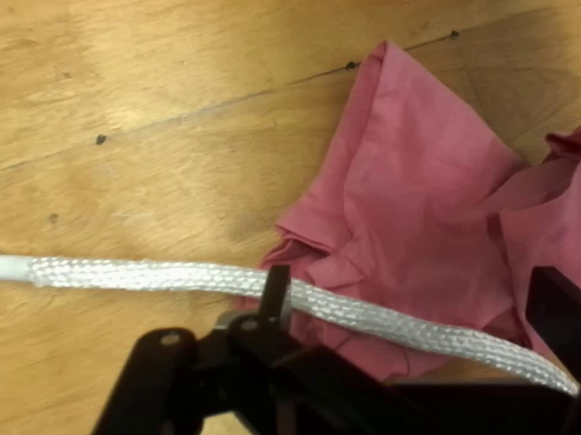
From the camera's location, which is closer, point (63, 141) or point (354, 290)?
point (354, 290)

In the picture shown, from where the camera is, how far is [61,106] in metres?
0.25

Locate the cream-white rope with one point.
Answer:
(120, 274)

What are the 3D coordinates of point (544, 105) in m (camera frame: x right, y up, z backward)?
(0.156, 0.069, -0.262)

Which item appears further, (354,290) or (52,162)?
(52,162)

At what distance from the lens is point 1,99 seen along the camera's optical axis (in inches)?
9.78

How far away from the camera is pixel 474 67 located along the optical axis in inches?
10.35

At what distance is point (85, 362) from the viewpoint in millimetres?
235

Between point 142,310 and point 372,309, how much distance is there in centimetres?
12.2

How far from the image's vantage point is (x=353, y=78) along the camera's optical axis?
0.26 metres

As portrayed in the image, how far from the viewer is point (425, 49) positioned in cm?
26.3

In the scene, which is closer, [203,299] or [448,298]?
[448,298]

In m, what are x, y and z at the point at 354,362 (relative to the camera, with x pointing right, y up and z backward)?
(0.029, -0.066, -0.199)

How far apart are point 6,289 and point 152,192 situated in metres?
0.09

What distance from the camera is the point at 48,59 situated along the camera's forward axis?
9.93 inches

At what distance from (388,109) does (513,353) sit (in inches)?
5.32

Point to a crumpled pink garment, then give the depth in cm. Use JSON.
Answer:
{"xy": [422, 199], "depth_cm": 21.5}

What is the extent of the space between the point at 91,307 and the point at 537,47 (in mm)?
300

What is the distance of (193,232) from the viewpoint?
24.5cm
